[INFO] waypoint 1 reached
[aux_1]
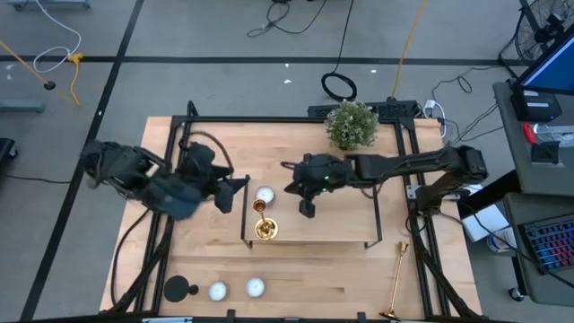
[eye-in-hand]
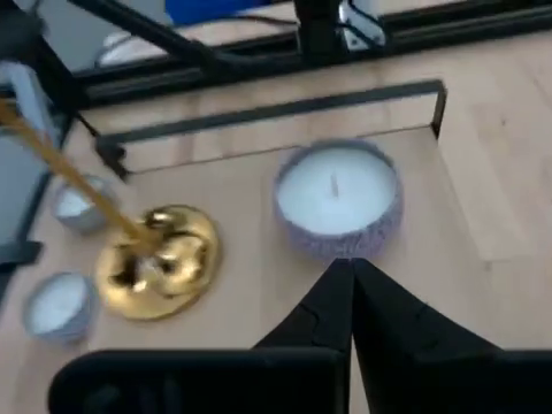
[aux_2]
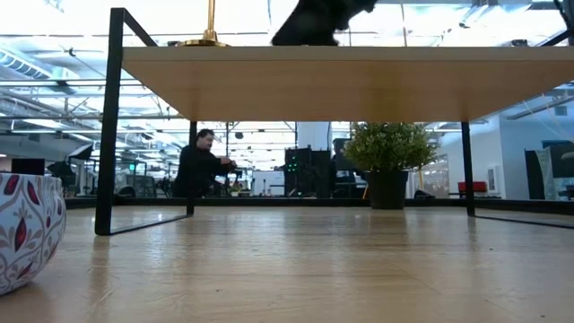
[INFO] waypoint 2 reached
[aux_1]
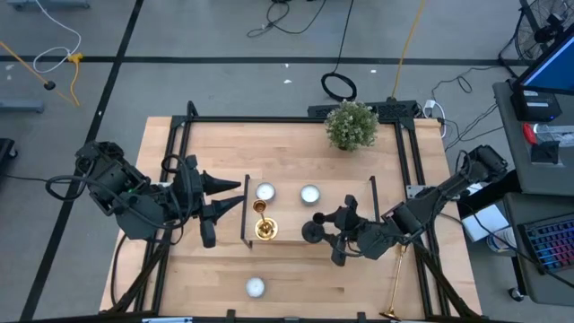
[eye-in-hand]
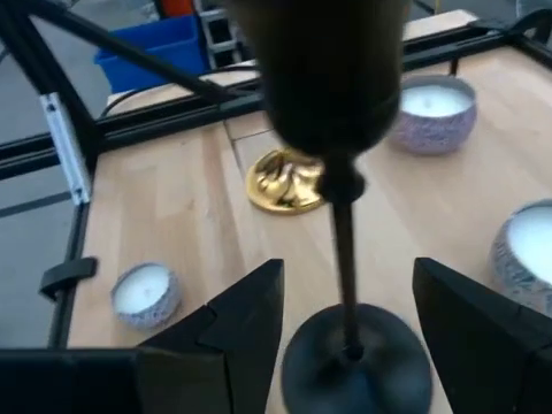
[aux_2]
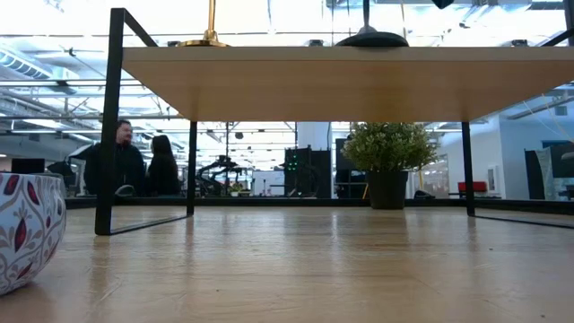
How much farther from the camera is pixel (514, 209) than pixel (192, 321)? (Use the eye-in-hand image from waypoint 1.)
That's about 147 mm.
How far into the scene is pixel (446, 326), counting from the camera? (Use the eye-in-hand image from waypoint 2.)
80 mm, roughly.
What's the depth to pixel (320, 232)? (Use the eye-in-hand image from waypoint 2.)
Estimated at 230 mm.
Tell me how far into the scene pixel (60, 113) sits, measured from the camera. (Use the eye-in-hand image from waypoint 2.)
I'd say 528 mm.
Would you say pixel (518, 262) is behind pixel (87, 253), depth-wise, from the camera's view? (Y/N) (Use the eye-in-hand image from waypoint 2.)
N.
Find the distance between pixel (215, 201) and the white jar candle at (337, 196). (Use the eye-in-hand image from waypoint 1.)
About 82 mm, straight-line.
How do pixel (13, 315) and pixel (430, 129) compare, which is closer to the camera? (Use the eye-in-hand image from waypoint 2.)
The closer one is pixel (430, 129).
